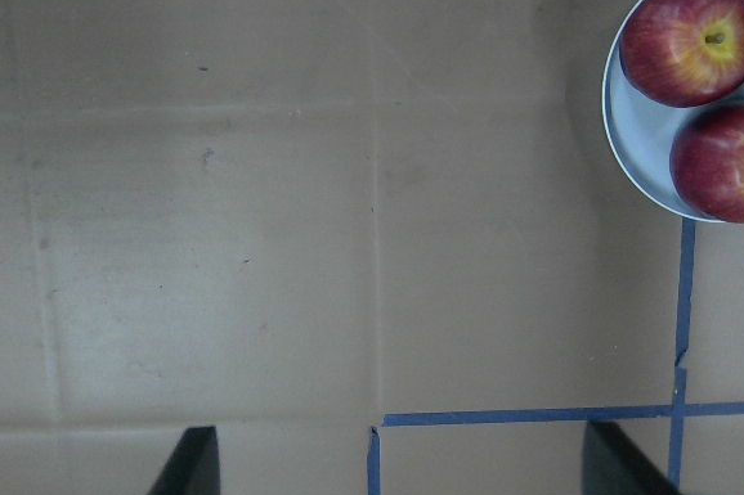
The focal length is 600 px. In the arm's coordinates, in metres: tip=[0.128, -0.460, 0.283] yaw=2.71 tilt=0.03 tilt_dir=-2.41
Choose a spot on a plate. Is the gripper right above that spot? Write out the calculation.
Plate: pixel (633, 144)
Where the gripper would land: (368, 273)
Error right in the picture ≈ 0.189 m
Error up in the picture ≈ 0.089 m
Picture right, in the arm's axes = (cos(yaw), sin(yaw)) = (cos(2.71), sin(2.71)) = (-0.908, 0.418)
Picture up, in the arm's axes = (-sin(yaw), cos(yaw)) = (-0.418, -0.908)
Move = error right * picture right + error up * picture up = 0.189 * (-0.908, 0.418) + 0.089 * (-0.418, -0.908) = (-0.209, -0.002) m
Target = tip + move = (0.128, -0.460) + (-0.209, -0.002) = (-0.081, -0.462) m
Distance to move = sqrt((-0.209)^2 + (-0.002)^2) = 0.209 m
Lined up (within 0.02 m)? 0.209 >= 0.02, so no
